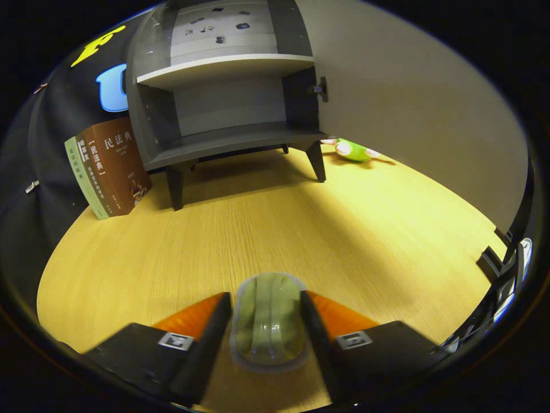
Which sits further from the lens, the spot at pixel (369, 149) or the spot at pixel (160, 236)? The spot at pixel (369, 149) is further away.
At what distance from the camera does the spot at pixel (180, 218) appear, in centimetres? The camera is 34.0 cm from the spot at pixel (180, 218).
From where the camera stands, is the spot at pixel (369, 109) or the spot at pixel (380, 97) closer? The spot at pixel (380, 97) is nearer the lens.
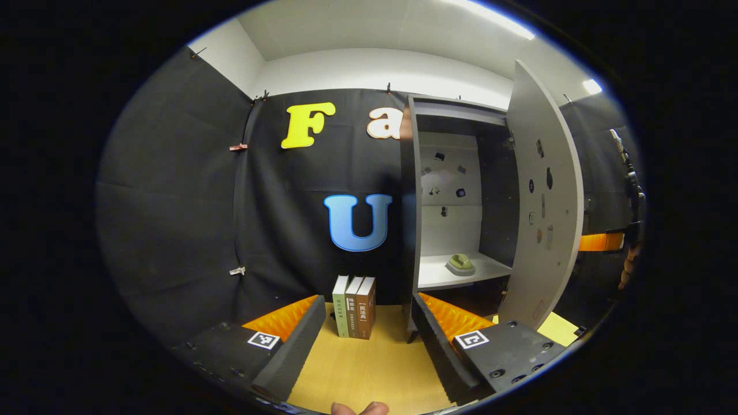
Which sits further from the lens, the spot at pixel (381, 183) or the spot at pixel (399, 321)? The spot at pixel (381, 183) is further away.
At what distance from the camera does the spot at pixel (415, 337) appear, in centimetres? The camera is 51.8 cm from the spot at pixel (415, 337).
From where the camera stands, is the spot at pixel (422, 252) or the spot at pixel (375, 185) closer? The spot at pixel (422, 252) is nearer the lens.
